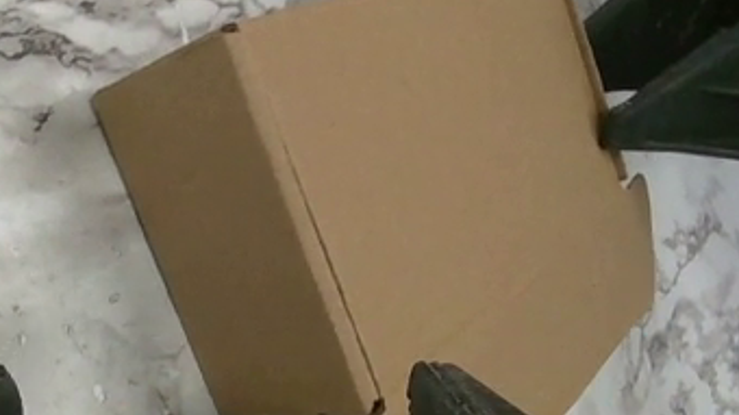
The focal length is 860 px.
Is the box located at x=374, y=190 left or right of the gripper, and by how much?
right 36 mm

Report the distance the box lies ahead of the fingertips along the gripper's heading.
65 mm

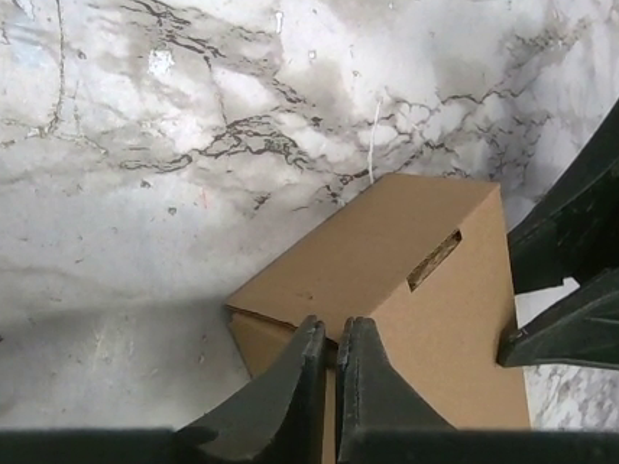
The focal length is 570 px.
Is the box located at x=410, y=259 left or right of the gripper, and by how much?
right 21 mm

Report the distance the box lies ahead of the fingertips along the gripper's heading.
29 mm

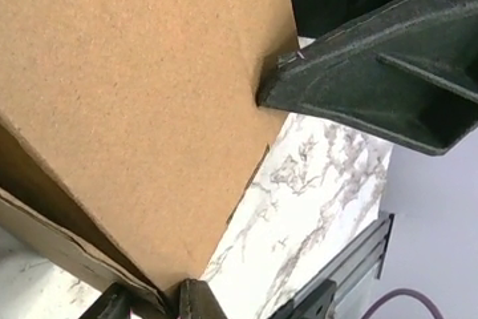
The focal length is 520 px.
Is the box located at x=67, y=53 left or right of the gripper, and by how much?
left 11 mm

